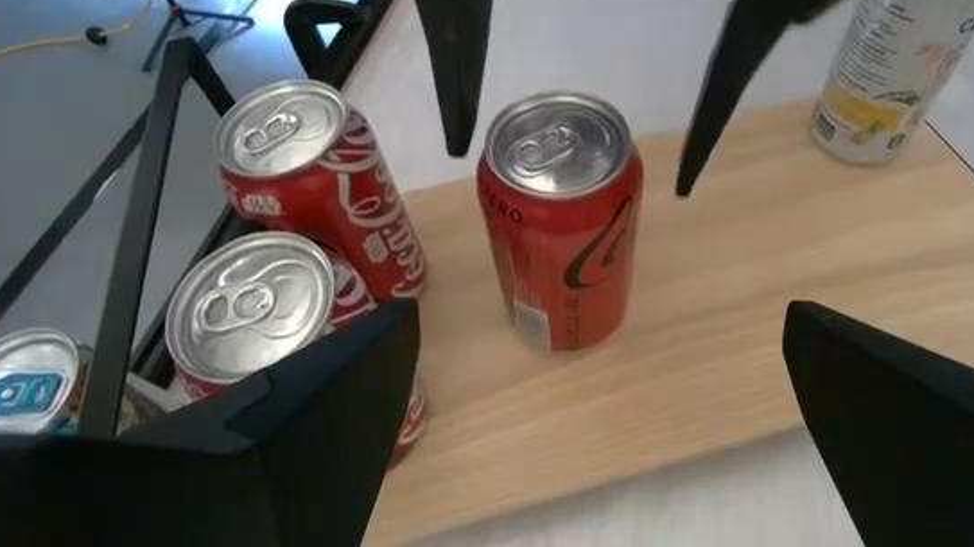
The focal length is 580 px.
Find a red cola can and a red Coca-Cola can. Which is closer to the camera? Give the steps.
Red cola can: at (562, 167), depth ≈ 20.4 cm
Red Coca-Cola can: at (311, 187), depth ≈ 22.4 cm
Compare the depths: 20.4 < 22.4
Answer: red cola can
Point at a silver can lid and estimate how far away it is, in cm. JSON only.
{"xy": [250, 305], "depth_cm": 18.0}
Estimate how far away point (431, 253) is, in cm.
33.5
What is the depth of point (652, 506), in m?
0.291
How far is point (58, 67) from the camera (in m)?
2.046
